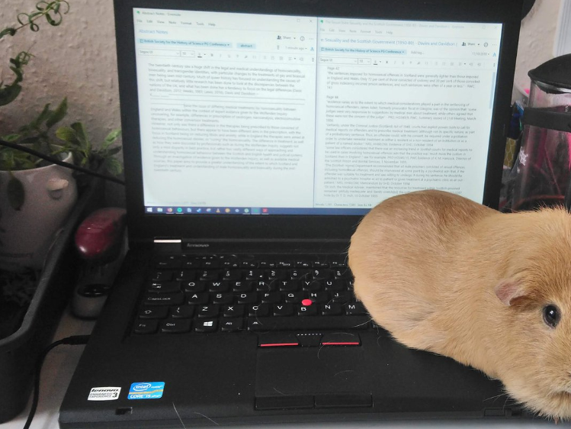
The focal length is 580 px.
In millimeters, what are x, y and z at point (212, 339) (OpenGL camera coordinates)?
(-67, -118, -561)

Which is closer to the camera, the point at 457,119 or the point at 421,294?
the point at 421,294

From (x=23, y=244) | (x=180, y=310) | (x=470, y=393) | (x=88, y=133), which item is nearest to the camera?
(x=470, y=393)

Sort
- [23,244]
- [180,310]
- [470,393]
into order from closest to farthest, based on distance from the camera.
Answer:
1. [470,393]
2. [180,310]
3. [23,244]

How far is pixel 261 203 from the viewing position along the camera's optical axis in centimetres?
70

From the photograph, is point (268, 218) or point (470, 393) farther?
point (268, 218)

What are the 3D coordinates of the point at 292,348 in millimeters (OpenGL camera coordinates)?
(8, -125, -544)

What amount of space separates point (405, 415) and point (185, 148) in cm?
38

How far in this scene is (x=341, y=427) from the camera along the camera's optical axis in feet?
1.59

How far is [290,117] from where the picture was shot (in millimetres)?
667

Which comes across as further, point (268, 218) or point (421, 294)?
point (268, 218)

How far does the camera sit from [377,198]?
27.3 inches

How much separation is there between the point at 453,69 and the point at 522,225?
0.25 metres

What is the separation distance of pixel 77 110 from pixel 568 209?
65cm

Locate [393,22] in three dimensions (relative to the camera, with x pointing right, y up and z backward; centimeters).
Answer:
(12, 21, -63)

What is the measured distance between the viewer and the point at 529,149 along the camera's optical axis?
0.70 metres

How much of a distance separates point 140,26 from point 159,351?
34cm

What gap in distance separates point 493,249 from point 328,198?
0.88ft

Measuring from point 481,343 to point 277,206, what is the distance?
0.32m

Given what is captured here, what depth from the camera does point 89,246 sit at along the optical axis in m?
0.66

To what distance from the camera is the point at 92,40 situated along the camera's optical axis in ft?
2.63

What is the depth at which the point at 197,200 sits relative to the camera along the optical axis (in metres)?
0.70

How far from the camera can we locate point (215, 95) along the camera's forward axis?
66 cm
